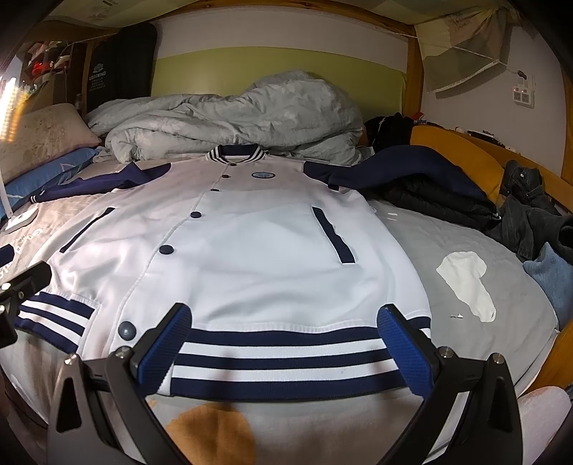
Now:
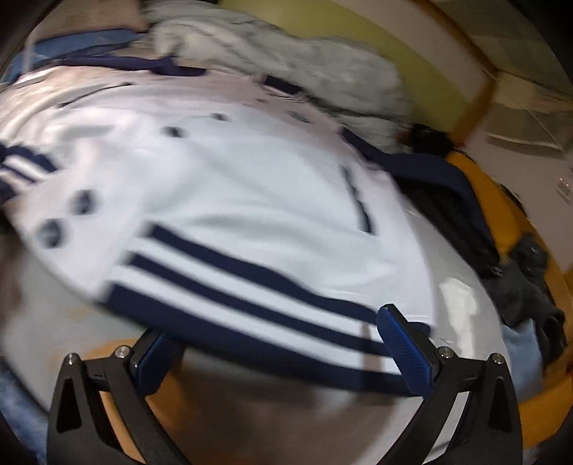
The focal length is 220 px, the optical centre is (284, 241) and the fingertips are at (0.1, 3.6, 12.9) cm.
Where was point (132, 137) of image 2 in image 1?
[135, 265]
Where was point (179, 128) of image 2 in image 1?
[165, 245]
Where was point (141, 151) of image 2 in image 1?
[147, 275]
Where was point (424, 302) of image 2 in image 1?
[417, 298]
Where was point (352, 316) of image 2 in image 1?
[349, 338]
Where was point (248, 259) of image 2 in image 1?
[255, 330]
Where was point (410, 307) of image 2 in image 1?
[406, 306]
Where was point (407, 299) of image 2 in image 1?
[401, 300]
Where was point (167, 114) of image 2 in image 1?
[153, 231]
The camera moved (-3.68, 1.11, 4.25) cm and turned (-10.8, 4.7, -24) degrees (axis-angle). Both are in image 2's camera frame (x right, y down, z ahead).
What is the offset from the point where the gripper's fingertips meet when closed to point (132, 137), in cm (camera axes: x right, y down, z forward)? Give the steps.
Same point in image 1: (135, 265)
Lens distortion: too large to triangulate
Estimated depth ≈ 15.2 cm
Right of the camera ≈ -14.3 cm
Down from the camera ≈ -9.7 cm
From the fingertips = (right, down, depth) − fingertips = (-14.3, -9.7, 15.2) − (0.1, 3.6, 12.9) = (-14.4, -13.3, 2.3) cm
Would closing now pinch that exact spot? no
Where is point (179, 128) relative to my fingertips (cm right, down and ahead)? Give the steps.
Same point in image 1: (165, 245)
Lens distortion: too large to triangulate
Estimated depth ≈ 18.7 cm
Right of the camera ≈ -10.9 cm
Down from the camera ≈ -11.8 cm
From the fingertips = (right, down, depth) − fingertips = (-10.9, -11.8, 18.7) − (0.1, 3.6, 12.9) = (-11.0, -15.4, 5.8) cm
Would closing now pinch that exact spot? no
